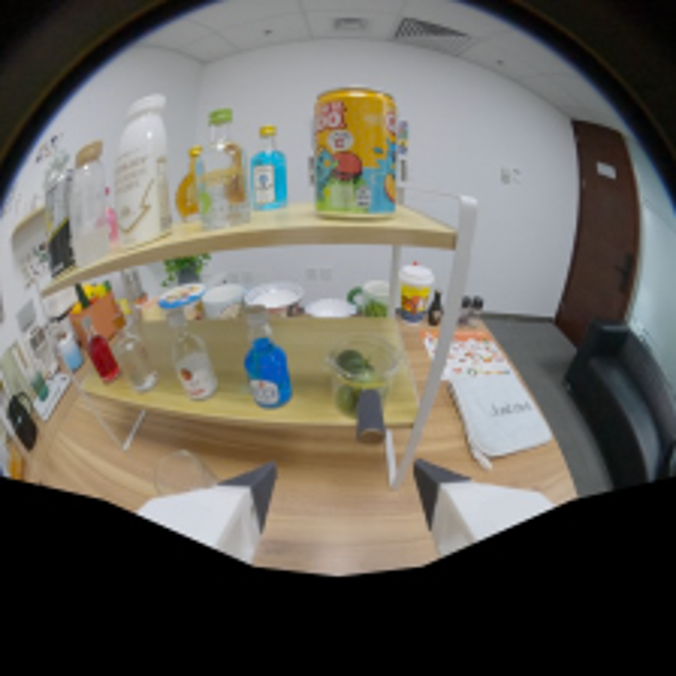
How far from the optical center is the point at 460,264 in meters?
0.143

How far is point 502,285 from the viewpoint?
2.045m

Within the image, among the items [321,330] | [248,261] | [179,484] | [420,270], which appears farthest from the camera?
[248,261]

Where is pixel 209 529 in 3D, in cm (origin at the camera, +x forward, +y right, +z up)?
(5.9, -4.0, -6.0)

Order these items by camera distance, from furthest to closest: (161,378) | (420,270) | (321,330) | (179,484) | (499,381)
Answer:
1. (420,270)
2. (499,381)
3. (321,330)
4. (161,378)
5. (179,484)

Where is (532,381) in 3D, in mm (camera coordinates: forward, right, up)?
(1476, 1378, -297)

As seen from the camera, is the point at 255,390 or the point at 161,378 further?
the point at 161,378

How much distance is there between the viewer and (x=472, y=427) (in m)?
0.379

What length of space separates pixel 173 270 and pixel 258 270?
0.861 m

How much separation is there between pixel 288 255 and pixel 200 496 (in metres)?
2.053

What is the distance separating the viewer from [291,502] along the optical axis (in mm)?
305

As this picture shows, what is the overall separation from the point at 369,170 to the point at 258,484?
175 millimetres

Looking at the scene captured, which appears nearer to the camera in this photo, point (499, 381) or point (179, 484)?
point (179, 484)

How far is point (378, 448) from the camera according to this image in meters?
0.382

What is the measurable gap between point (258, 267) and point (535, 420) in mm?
2083

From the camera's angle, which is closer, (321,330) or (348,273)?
(321,330)

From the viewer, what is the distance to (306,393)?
265mm

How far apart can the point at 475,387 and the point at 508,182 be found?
2.080 meters

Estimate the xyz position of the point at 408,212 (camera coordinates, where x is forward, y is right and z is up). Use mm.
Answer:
(210, 63, 113)

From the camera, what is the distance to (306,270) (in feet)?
6.684

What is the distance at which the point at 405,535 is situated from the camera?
26.0 cm

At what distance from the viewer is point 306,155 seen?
5.020ft

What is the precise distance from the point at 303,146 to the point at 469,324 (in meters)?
1.678
